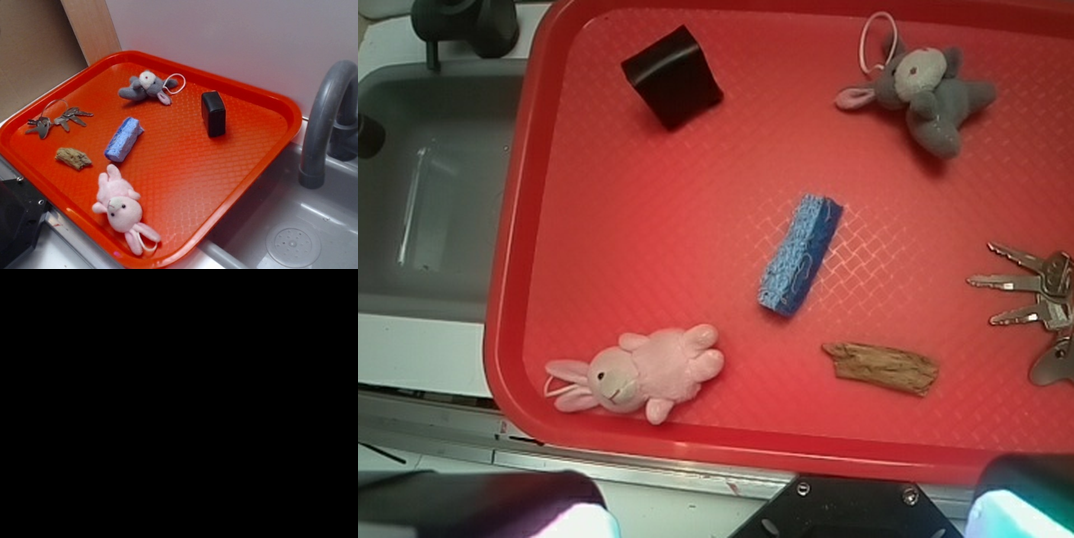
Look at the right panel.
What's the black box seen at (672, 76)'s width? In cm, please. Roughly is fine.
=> roughly 4 cm
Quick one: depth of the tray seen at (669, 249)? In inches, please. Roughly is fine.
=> roughly 12 in
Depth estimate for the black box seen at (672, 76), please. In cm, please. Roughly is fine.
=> roughly 26 cm
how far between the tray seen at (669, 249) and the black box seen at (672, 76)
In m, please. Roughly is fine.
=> roughly 0.10 m
